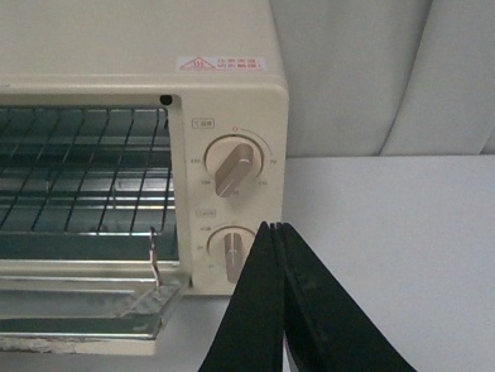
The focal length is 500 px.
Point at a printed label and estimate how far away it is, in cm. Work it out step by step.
Location: (187, 63)
Endpoints: (177, 63), (265, 63)
Span in pixels = 265 - 177 = 88 px
Actual span ~ 5.5 cm
Depth = focal length * actual span / span in pixels = 500 * 5.5 / 88 = 31.2 cm
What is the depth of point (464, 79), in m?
0.496
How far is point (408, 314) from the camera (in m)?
0.401
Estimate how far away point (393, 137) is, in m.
0.558
